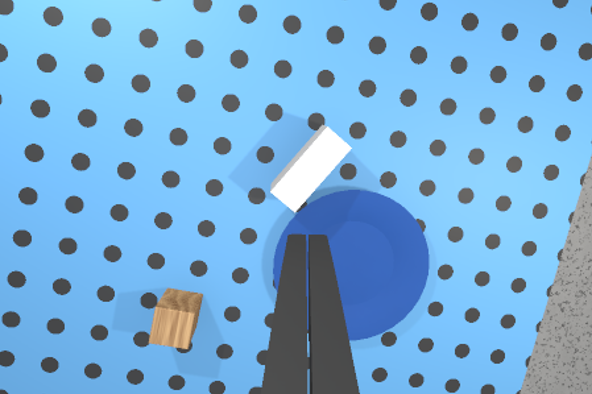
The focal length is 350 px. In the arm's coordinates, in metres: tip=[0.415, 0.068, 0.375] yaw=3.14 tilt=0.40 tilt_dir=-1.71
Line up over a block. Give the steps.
Block: at (309, 168)
Where the gripper would land: (289, 151)
Error right in the image ≈ 0.022 m
Error up in the image ≈ -0.012 m
Image right, in the arm's axes = (cos(yaw), sin(yaw)) = (cos(3.14), sin(3.14)) = (-1.000, 0.002)
Image up, in the arm's axes = (-sin(yaw), cos(yaw)) = (-0.002, -1.000)
Move = error right · image right + error up · image up = 0.022 · (-1.000, 0.002) + (-0.012) · (-0.002, -1.000) = (-0.022, 0.012) m
Target = tip + move = (0.415, 0.068) + (-0.022, 0.012) = (0.393, 0.080) m
Length of the move = √((-0.022)² + 0.012²) = 0.025 m
Lined up to begin with (within 0.02 m)? 0.025 ≥ 0.02, so no
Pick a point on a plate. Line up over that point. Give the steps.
Plate: at (365, 256)
Where the gripper would land: (289, 151)
Error right in the image ≈ 0.101 m
Error up in the image ≈ -0.135 m
Image right, in the arm's axes = (cos(yaw), sin(yaw)) = (cos(3.14), sin(3.14)) = (-1.000, 0.002)
Image up, in the arm's axes = (-sin(yaw), cos(yaw)) = (-0.002, -1.000)
Move = error right · image right + error up · image up = 0.101 · (-1.000, 0.002) + (-0.135) · (-0.002, -1.000) = (-0.101, 0.135) m
Target = tip + move = (0.415, 0.068) + (-0.101, 0.135) = (0.314, 0.203) m
Length of the move = √((-0.101)² + 0.135²) = 0.169 m
Lined up to begin with (within 0.02 m)? 0.169 ≥ 0.02, so no
